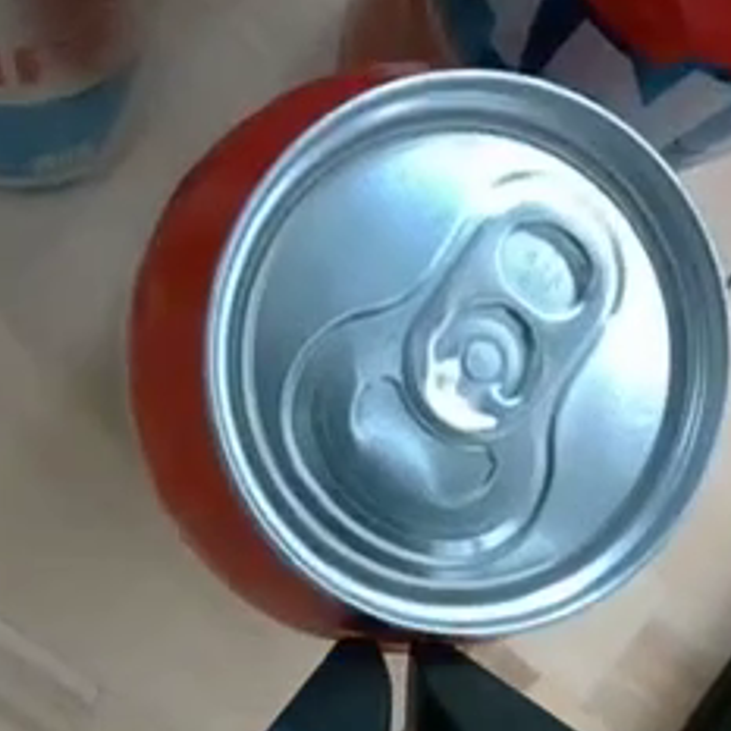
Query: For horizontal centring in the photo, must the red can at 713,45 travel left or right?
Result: Left
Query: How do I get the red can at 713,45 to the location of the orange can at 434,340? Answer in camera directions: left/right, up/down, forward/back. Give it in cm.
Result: 3.4 centimeters to the left / 3.7 centimeters down / 1.8 centimeters back
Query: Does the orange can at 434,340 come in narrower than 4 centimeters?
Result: No
